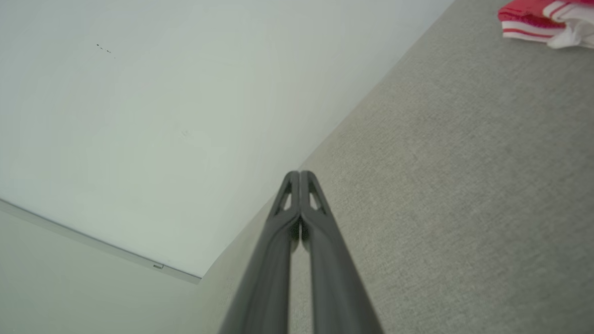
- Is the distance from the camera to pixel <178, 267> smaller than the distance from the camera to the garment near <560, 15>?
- No.
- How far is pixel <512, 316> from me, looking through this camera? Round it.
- 13 centimeters.
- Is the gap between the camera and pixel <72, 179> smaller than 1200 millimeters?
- Yes.
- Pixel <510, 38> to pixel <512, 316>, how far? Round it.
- 24 centimeters.
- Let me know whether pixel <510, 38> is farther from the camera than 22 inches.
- No.
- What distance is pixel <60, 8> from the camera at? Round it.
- 52 centimeters.
